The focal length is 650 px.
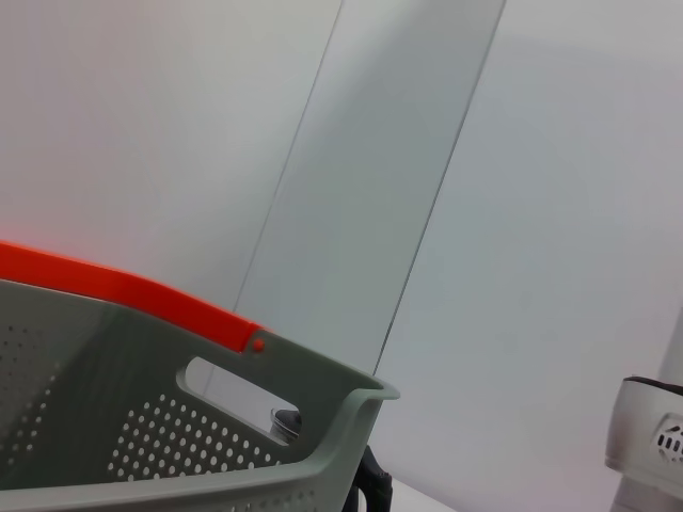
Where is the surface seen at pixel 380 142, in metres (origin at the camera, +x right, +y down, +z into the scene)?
(0.054, -0.141, 0.772)

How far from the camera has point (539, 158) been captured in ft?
2.94

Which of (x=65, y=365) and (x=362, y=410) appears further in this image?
(x=65, y=365)

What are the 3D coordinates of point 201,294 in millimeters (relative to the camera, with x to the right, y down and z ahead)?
(-121, 31, 591)

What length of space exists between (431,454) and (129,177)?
0.62 meters

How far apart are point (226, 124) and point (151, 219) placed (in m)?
0.11

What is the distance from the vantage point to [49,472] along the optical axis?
1.507ft

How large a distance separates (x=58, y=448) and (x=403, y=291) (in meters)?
0.58

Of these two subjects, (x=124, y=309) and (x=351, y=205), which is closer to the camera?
(x=124, y=309)

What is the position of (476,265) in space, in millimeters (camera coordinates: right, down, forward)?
(200, 6, 919)

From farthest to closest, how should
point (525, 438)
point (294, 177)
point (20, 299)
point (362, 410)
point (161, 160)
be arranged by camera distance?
point (525, 438) > point (294, 177) > point (161, 160) > point (20, 299) > point (362, 410)

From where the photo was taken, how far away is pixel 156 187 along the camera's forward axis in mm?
513

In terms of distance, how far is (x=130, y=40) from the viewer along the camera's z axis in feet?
1.50

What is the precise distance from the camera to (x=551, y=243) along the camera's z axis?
34.70 inches

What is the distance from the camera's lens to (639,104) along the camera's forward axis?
852mm

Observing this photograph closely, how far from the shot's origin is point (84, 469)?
465 millimetres

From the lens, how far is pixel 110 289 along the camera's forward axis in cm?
47.5

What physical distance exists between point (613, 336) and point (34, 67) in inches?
28.63

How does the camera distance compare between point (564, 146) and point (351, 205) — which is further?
point (564, 146)

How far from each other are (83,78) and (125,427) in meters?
0.24

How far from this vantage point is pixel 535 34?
916 mm

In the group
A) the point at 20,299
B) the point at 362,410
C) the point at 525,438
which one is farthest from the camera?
the point at 525,438

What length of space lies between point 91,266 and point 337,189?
328 millimetres
